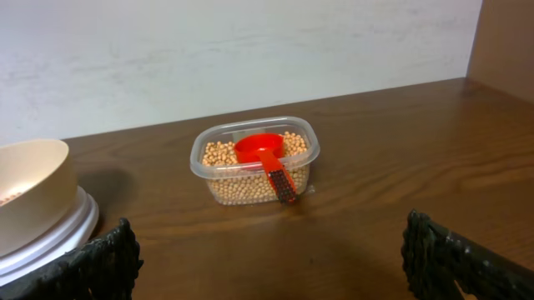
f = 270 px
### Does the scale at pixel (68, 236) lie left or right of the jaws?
Left

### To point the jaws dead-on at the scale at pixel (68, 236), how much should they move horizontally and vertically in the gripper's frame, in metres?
Left 0.225 metres / down 0.147 metres

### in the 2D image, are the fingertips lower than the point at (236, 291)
No

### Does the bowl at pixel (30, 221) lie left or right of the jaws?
Left

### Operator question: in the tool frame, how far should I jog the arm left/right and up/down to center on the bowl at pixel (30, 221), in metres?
Left 0.233 metres / down 0.105 metres

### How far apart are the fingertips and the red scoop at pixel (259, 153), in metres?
0.221 metres

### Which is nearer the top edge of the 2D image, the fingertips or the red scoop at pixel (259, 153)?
The red scoop at pixel (259, 153)

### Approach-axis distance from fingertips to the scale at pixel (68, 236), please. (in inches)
6.4 inches

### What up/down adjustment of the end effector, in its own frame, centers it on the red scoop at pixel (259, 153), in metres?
Down 0.064 metres

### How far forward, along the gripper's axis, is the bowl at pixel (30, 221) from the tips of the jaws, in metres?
0.139 metres

